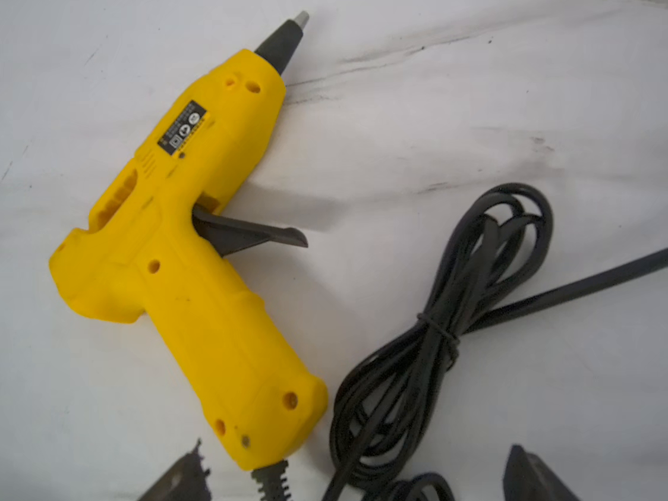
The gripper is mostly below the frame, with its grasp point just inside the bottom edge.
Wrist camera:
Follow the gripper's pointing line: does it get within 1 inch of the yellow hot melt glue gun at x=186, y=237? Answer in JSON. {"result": false}
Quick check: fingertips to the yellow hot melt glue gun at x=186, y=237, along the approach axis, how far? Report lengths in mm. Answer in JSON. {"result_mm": 61}
